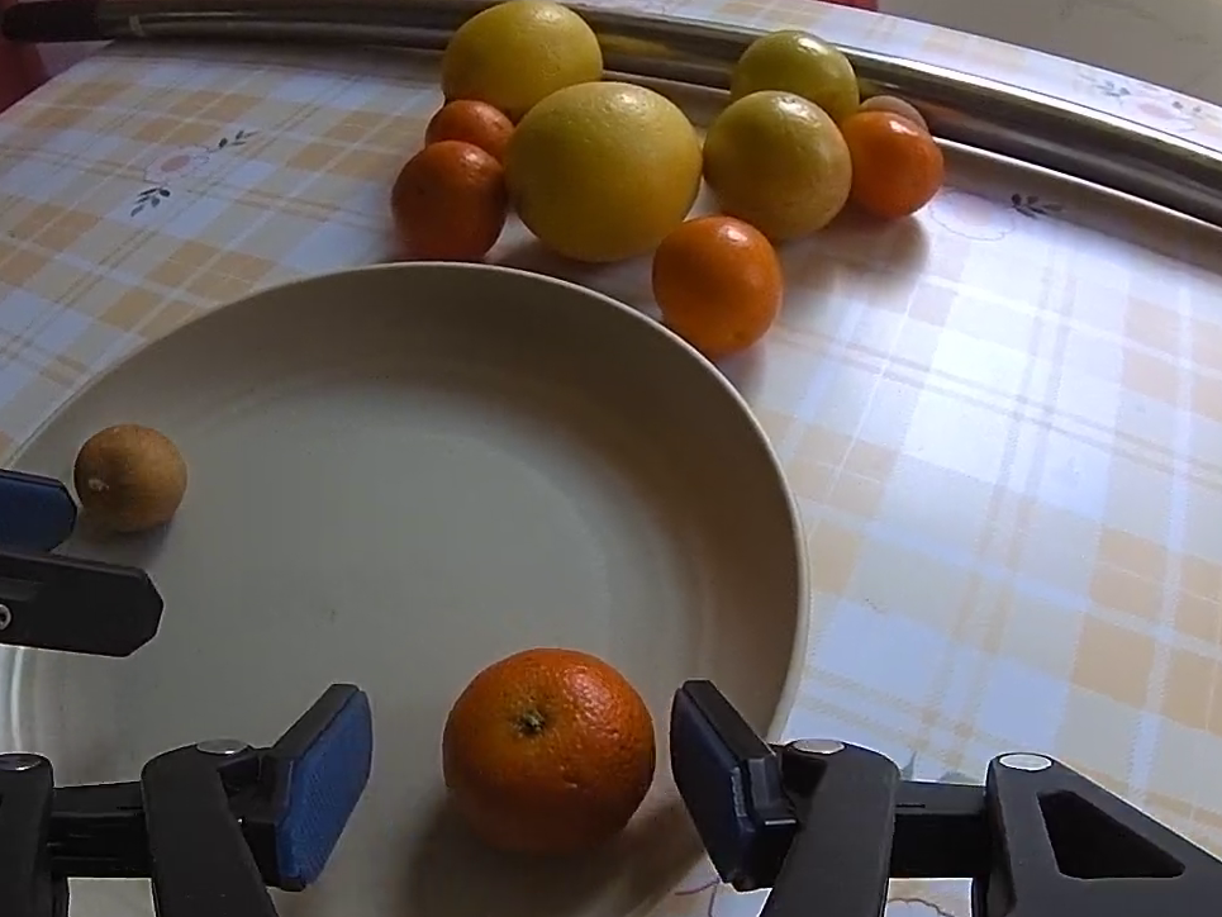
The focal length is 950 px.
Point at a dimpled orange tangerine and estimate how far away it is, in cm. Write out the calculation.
Pixel: (550, 749)
Edges: (549, 647), (549, 856)
Span in pixels = 856 − 647 = 209 px
Actual span ≈ 3.6 cm
Depth = focal length × actual span / span in pixels = 950 × 3.6 / 209 = 16.4 cm
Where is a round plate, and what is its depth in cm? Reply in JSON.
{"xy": [731, 418], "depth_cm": 20.8}
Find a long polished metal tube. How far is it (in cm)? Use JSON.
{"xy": [1135, 155], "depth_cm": 27.8}
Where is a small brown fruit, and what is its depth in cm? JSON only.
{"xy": [131, 479], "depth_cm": 22.2}
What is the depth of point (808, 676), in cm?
19.2
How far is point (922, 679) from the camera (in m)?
0.187
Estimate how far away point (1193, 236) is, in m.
0.276
